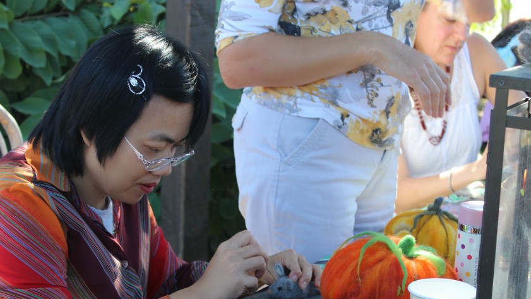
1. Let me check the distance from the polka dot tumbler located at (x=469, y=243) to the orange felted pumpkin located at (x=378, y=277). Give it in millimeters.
roughly 167 millimeters
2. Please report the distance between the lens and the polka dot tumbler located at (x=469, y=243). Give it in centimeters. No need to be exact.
roughly 142 centimeters
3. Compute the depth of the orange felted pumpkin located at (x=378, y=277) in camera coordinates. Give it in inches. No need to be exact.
roughly 52 inches
